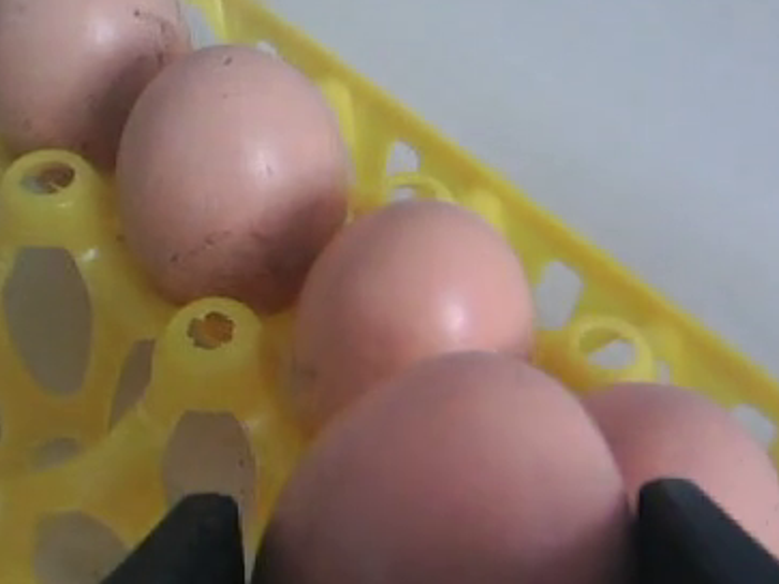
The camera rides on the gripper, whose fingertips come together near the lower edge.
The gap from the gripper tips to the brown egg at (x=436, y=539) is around 2.3 centimeters.
